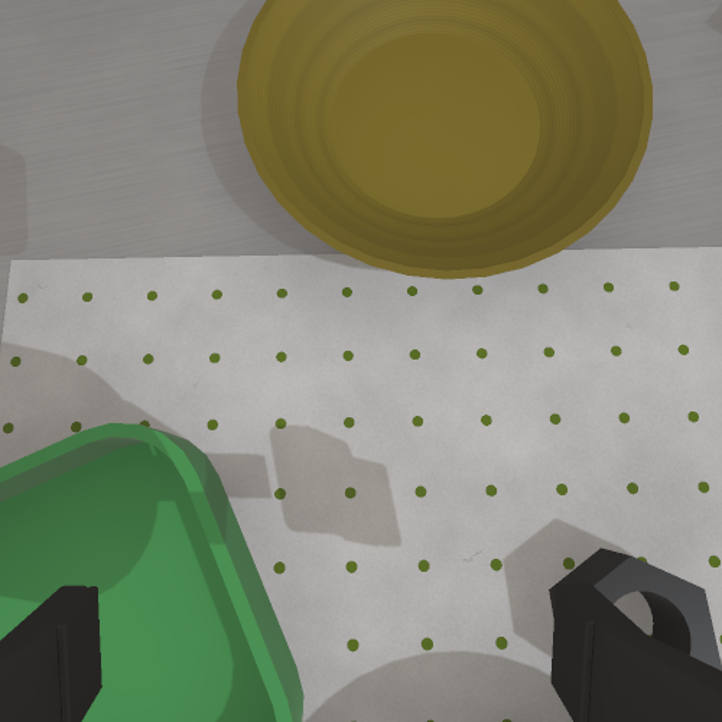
Operator: If I'm looking through this camera, how far away is the point at [153, 461], in centimeters? A rough figure will do.
Robot: 18 cm
Operator: depth of the plate seen at [445, 109]
In centimeters, please. A rough figure will do.
Robot: 21 cm
Operator: Tell me: the point at [59, 175] or the tray seen at [148, 598], which is nearer the camera?
Robot: the tray seen at [148, 598]
Operator: how far away is the tray seen at [148, 598] from the point at [436, 657]
In centimeters, please. A rough figure will do.
Robot: 9 cm
Operator: Work out how far the point at [436, 657] is from the camera's viewpoint. In centimeters, please. A rough figure will do.
Robot: 18 cm
Operator: Depth check: is the point at [540, 640] in front of the point at [608, 244] from the camera's point of view? Reply YES or NO.
Robot: YES
Operator: At what distance from the camera does the point at [353, 295] appear, in centimeters? A rough figure will do.
Robot: 20 cm
